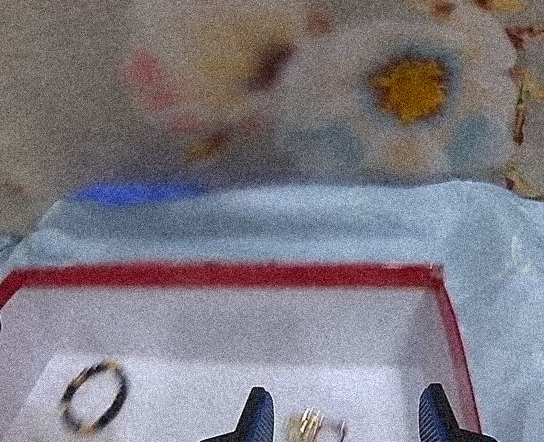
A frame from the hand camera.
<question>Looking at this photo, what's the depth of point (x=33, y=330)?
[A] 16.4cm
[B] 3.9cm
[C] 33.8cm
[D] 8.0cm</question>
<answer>C</answer>
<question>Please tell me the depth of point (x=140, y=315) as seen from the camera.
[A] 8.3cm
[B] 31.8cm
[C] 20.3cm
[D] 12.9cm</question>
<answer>B</answer>
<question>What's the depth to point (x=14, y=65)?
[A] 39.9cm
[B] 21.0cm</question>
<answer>A</answer>
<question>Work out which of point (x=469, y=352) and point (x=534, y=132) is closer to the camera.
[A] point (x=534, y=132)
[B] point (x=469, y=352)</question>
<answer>B</answer>
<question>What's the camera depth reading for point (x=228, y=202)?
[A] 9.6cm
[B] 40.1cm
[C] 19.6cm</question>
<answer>B</answer>
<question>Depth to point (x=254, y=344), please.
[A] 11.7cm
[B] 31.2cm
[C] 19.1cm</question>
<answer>B</answer>
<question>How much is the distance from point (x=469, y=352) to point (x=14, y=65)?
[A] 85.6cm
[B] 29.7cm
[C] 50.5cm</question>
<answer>C</answer>
